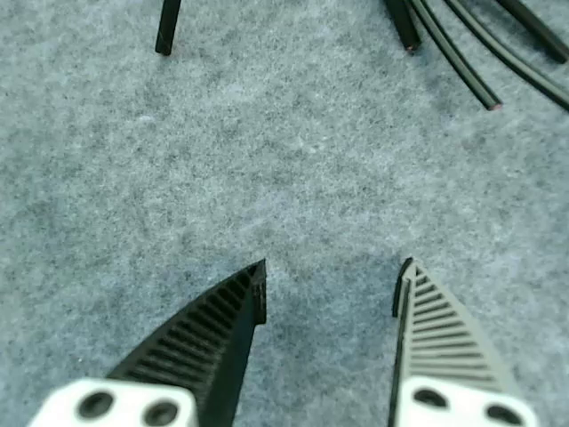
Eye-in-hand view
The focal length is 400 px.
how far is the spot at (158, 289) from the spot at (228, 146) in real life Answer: 54 millimetres.
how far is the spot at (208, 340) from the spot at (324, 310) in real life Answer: 50 millimetres.
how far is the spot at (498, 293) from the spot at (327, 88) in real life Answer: 82 millimetres.
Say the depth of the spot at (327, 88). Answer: 132 millimetres.
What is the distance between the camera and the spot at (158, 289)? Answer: 137 millimetres.
